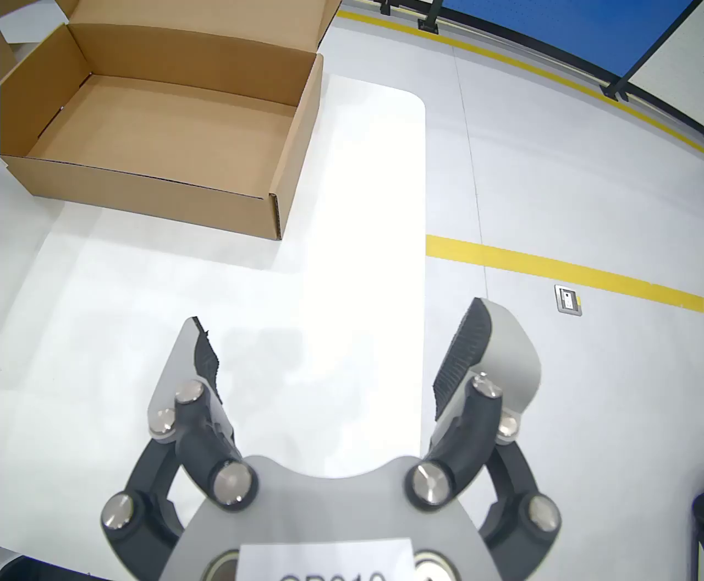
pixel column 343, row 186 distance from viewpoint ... 31.2 centimeters
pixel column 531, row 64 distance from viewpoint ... 148.2 centimeters
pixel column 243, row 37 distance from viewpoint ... 28.0 centimeters
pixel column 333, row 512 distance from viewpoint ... 5.3 centimeters
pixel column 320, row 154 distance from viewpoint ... 32.0 centimeters
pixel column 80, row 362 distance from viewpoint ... 21.1 centimeters
